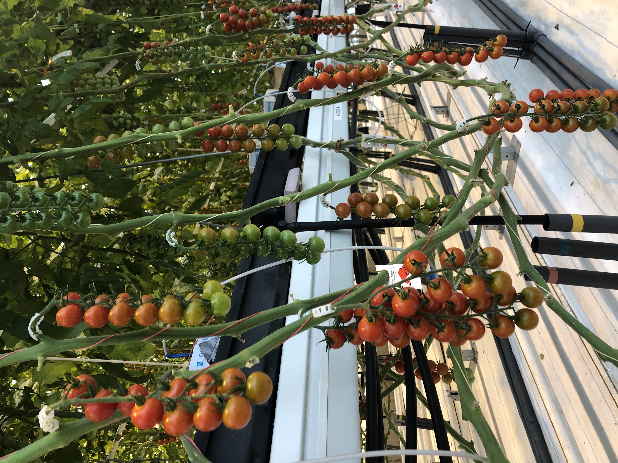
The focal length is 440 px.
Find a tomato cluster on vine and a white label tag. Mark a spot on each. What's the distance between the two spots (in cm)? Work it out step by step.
Tomato cluster on vine: pixel (442, 305), depth ~ 44.8 cm
White label tag: pixel (399, 275), depth ~ 52.2 cm
Difference across the image ~ 3.6 cm
Depth difference = 52.2 - 44.8 = 7.4 cm
Straight-line distance = sqrt(difference across the image**2 + depth difference**2) = sqrt(3.6**2 + 7.4**2) = 8.2 cm
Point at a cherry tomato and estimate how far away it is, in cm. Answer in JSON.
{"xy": [207, 415], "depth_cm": 34.6}
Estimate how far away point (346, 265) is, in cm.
76.9
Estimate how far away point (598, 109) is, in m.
0.646
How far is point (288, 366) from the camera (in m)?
0.618
